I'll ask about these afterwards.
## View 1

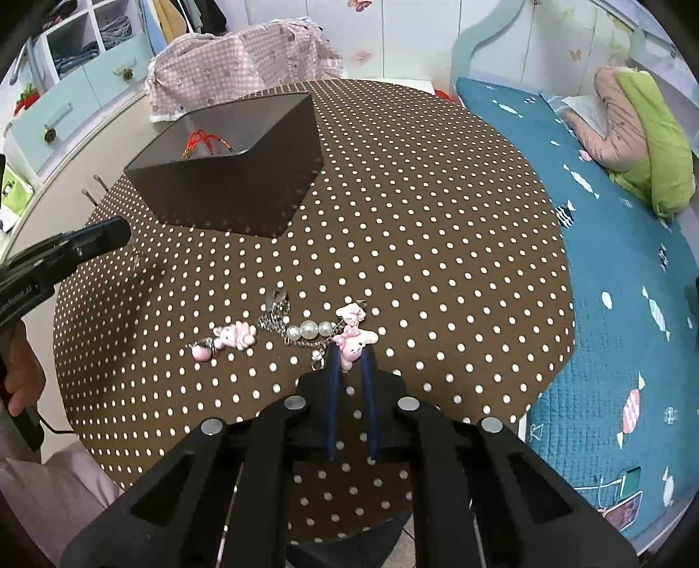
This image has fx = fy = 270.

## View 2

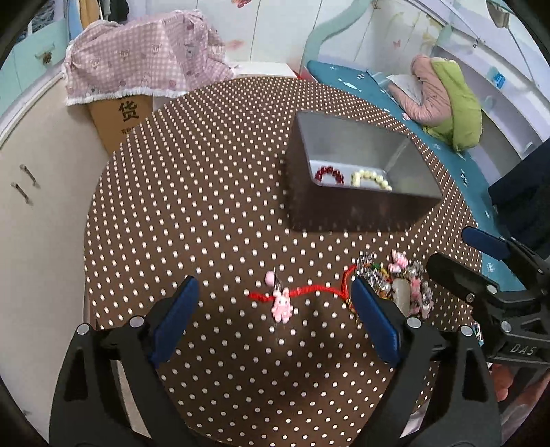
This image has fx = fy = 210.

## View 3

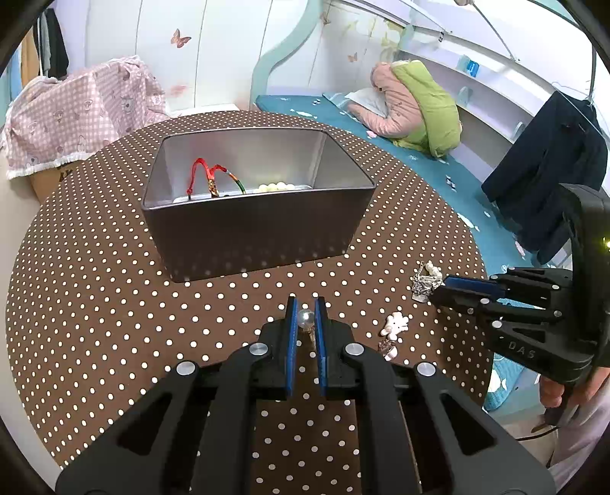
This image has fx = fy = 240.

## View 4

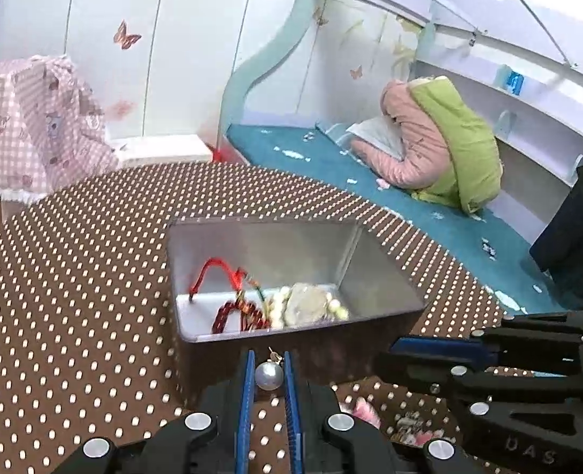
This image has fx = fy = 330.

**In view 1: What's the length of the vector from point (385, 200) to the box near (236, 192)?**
4.1 inches

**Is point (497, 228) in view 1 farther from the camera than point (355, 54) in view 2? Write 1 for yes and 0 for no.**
0

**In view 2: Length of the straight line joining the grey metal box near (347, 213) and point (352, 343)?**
4.4 inches

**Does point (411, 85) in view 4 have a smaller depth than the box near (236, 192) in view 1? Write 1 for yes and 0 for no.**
0

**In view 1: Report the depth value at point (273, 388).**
5.0 inches

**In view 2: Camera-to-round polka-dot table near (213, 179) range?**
8.3 inches

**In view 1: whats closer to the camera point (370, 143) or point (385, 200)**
point (385, 200)

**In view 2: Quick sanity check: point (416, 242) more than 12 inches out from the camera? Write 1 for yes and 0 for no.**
0

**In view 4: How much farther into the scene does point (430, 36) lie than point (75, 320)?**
58.5 inches

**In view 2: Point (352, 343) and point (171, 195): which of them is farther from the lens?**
point (171, 195)

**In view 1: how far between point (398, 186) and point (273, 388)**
6.5 inches

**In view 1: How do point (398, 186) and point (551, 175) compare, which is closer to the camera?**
point (398, 186)

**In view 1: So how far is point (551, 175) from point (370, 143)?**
29.9 inches

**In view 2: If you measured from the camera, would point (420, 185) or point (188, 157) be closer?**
point (420, 185)

